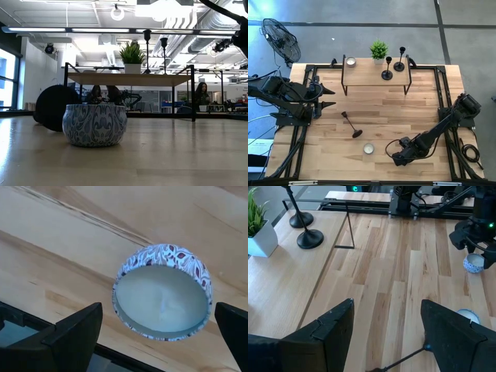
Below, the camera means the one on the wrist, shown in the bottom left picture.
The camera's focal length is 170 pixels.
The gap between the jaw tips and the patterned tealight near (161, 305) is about 2 mm.
